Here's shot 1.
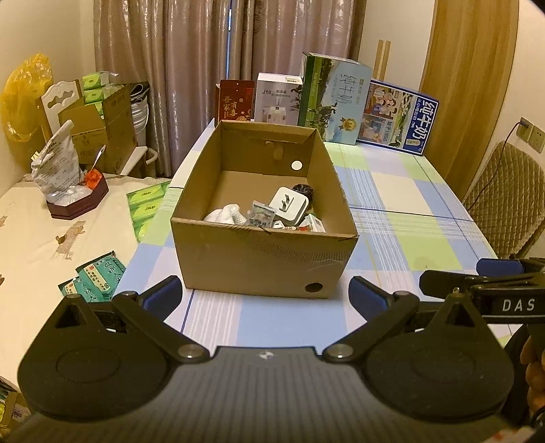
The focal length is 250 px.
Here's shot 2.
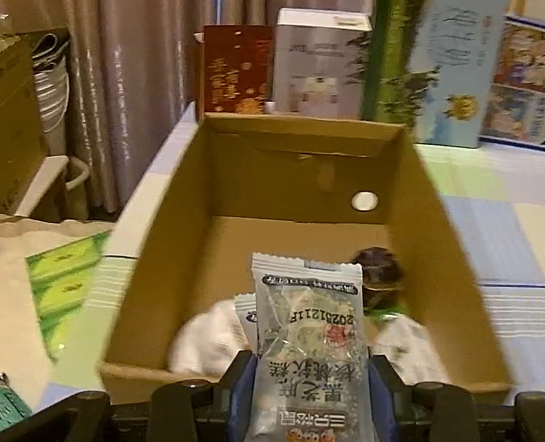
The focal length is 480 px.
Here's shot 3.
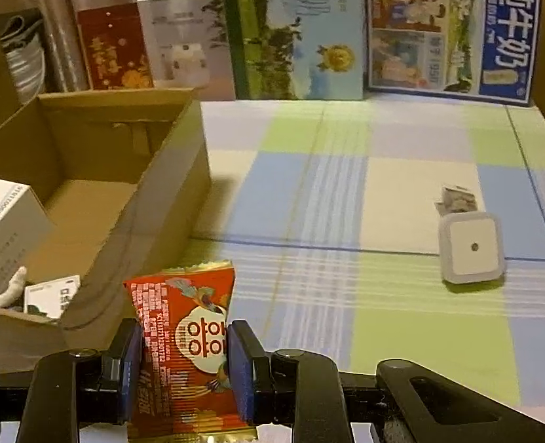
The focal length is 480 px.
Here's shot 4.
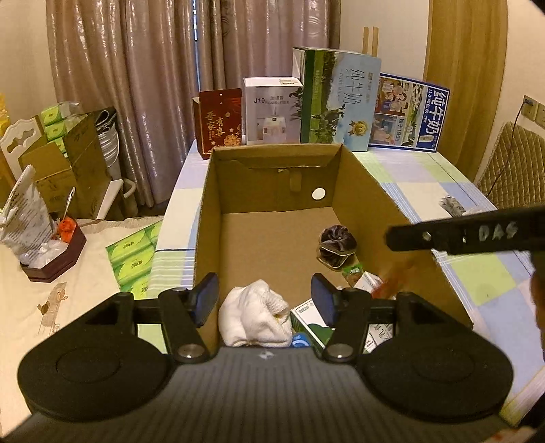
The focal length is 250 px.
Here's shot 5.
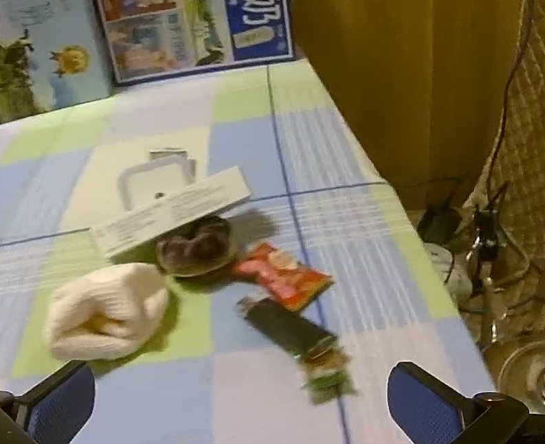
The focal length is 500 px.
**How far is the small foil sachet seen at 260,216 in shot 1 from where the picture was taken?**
approximately 40.2 cm

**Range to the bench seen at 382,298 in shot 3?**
approximately 44.6 cm

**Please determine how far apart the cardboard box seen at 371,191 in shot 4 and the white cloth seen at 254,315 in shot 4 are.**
approximately 21.5 cm

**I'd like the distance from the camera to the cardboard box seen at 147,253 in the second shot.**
approximately 30.7 cm

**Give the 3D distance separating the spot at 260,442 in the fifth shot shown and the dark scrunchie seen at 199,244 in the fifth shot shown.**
approximately 15.6 cm

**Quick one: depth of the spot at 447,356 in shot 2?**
approximately 31.2 cm

